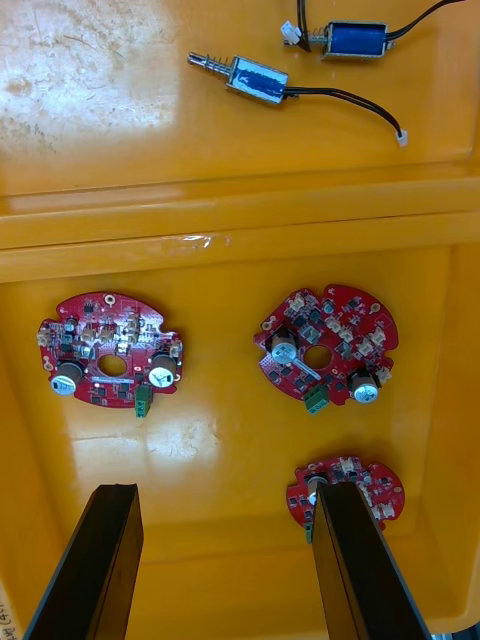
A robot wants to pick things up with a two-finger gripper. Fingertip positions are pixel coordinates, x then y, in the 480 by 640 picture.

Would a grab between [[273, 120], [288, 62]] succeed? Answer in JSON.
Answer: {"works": true}

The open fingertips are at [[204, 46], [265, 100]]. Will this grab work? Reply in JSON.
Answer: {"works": false, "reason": "too_narrow"}

